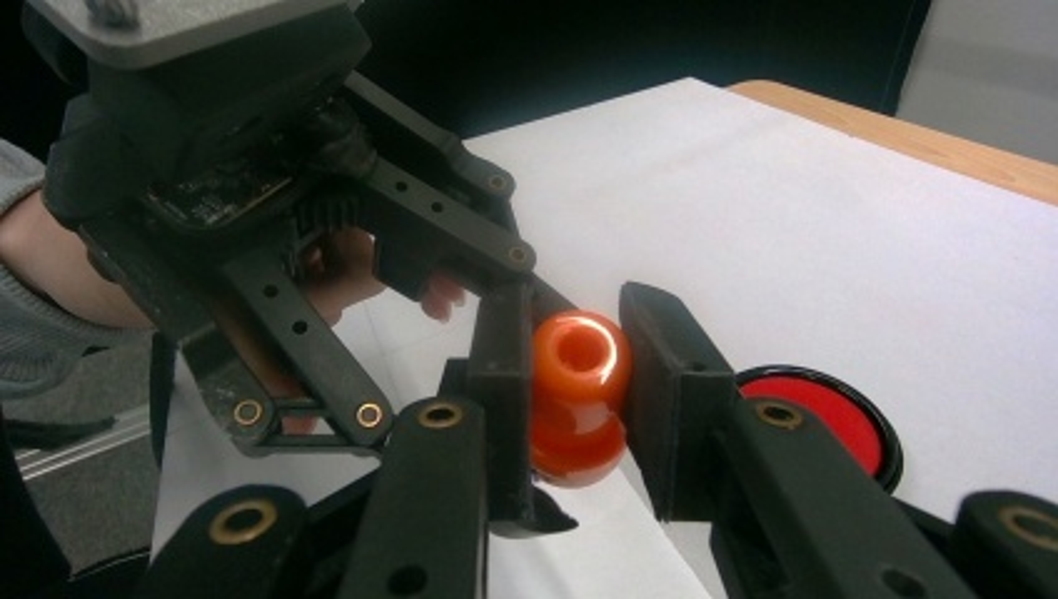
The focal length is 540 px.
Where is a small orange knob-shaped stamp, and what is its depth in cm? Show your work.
Pixel: (582, 355)
Opposite edges: (576, 486), (584, 314)
Size in the image = sqrt((584 - 576)^2 + (486 - 314)^2) = 172 px
Physical size: about 3.1 cm
Distance = focal length * physical size / size in the image = 540 * 3.1 / 172 = 9.7 cm
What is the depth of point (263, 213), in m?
0.115
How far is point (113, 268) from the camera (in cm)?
10.7
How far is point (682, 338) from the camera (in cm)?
8.1
